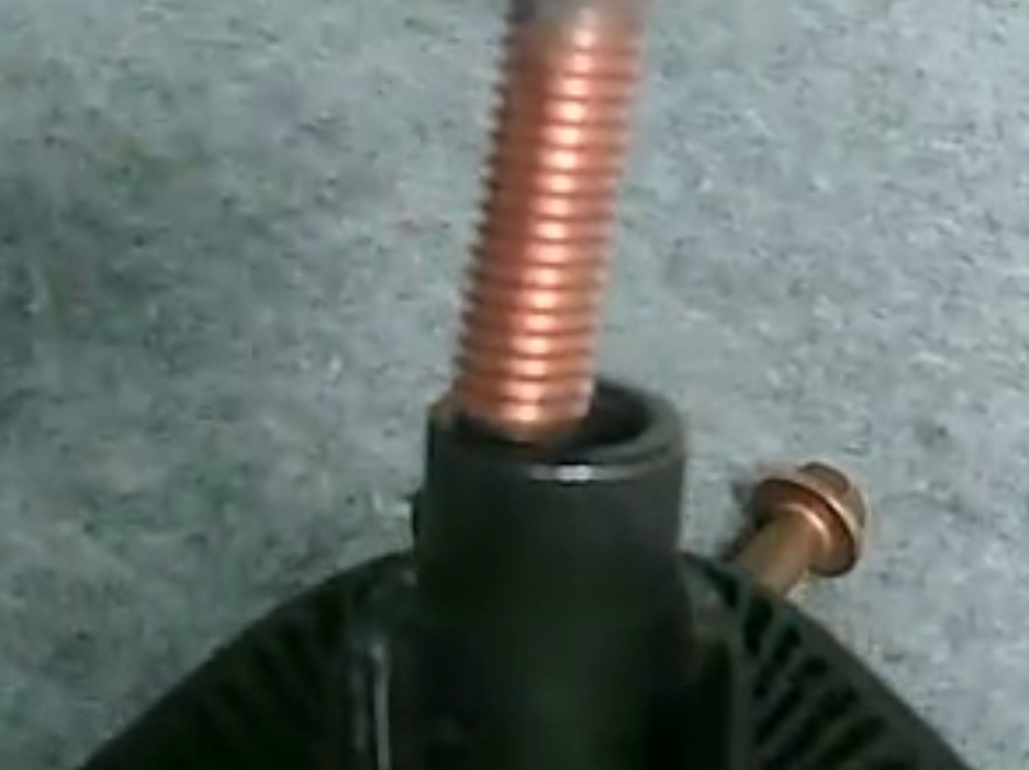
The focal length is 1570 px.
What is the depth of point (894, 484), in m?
0.28
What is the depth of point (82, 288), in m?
0.27
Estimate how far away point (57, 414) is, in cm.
24.9
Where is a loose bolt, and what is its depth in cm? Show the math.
Location: (796, 516)
Opposite edges: (745, 510), (864, 551)
Span in pixels = sqrt((864 - 745)^2 + (551 - 510)^2) = 126 px
True span ≈ 2.1 cm
Depth = focal length * true span / span in pixels = 1570 * 2.1 / 126 = 26.2 cm
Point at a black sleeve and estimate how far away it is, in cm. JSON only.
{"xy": [547, 495], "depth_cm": 10.5}
